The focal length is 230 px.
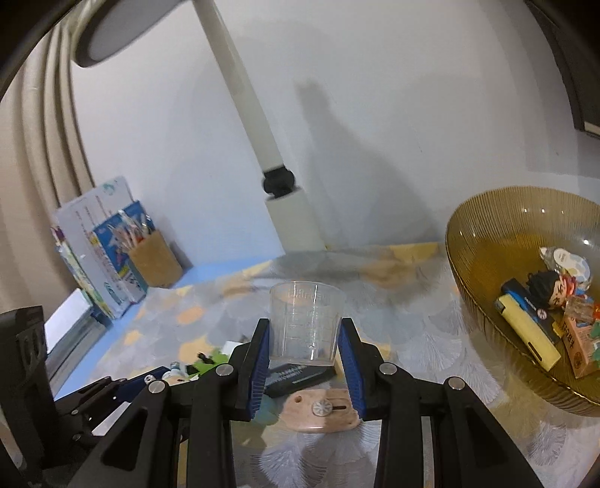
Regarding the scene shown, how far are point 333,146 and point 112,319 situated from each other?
1.827 ft

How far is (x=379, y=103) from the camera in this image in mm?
201

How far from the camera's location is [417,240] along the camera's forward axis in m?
0.283

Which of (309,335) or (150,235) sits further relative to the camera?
(150,235)

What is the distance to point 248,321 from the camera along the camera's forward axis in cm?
23.9

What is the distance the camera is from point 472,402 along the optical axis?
52 millimetres

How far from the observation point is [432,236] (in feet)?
0.893

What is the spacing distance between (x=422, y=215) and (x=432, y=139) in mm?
100

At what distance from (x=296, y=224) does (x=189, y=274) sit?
12.12 inches

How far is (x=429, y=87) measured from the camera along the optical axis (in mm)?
168

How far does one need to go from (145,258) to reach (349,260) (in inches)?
16.16

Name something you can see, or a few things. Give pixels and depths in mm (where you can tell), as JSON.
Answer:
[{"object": "yellow lighter", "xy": [529, 334]}, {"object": "black card", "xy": [296, 377], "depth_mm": 163}, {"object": "amber glass bowl", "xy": [476, 263]}, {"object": "clear measuring cup", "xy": [306, 323]}, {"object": "small figurine", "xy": [555, 293]}, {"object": "pencil holder", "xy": [156, 257], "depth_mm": 422}]

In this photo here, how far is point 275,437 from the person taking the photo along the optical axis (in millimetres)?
130

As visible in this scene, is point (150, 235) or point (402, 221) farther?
point (150, 235)

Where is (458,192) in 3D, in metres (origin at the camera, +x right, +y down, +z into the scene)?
(0.196, -0.091, 0.229)

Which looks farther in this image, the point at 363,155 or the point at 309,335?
the point at 363,155

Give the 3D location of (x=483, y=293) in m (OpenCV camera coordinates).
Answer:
(0.163, 0.026, 0.158)

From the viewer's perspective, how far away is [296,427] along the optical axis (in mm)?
130
